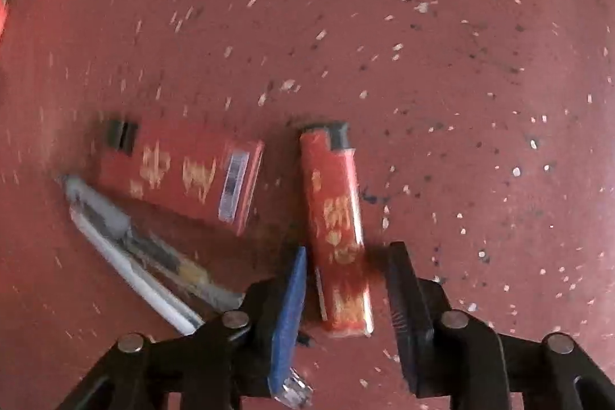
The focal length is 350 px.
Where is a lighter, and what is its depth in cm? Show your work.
Location: (337, 207)
Edges: (322, 124), (348, 337)
Apparent size = √((348 - 322)² + (337 - 124)²) = 215 px
True size ≈ 9.7 cm
Distance from the camera = focal length × true size / apparent size = 350 × 9.7 / 215 = 15.8 cm
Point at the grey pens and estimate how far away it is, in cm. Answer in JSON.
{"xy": [113, 254], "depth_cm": 15.5}
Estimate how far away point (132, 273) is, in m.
0.152
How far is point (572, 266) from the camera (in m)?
0.159
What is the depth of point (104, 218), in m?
0.160
